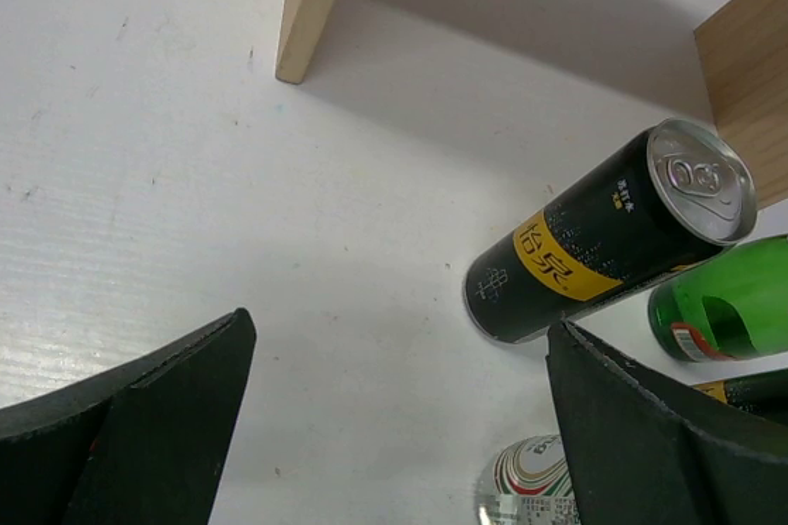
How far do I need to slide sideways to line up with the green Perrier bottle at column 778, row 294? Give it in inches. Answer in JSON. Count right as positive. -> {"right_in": 7.9}
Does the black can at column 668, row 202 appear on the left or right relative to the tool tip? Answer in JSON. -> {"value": "right"}
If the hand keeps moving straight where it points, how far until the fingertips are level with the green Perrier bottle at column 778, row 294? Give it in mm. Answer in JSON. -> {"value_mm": 98}
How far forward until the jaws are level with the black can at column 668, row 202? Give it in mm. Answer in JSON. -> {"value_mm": 60}
